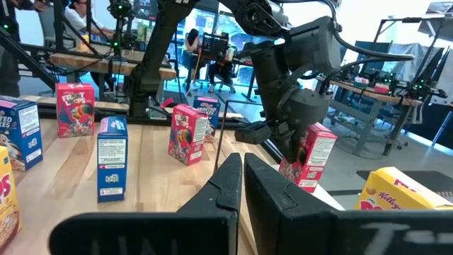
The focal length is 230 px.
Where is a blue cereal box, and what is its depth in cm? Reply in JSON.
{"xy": [112, 135], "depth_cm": 33.7}
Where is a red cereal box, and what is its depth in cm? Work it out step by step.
Pixel: (189, 120)
Edges: (182, 162), (192, 107)
Apparent size = √((192 − 182)² + (162 − 107)²) = 56 px
Physical size ≈ 12.9 cm
Depth = focal length × physical size ÷ apparent size = 230 × 12.9 ÷ 56 = 53.0 cm
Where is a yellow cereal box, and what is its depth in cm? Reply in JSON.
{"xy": [392, 192], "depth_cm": 25.4}
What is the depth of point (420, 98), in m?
2.943
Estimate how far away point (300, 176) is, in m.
0.402
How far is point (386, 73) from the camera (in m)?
3.293
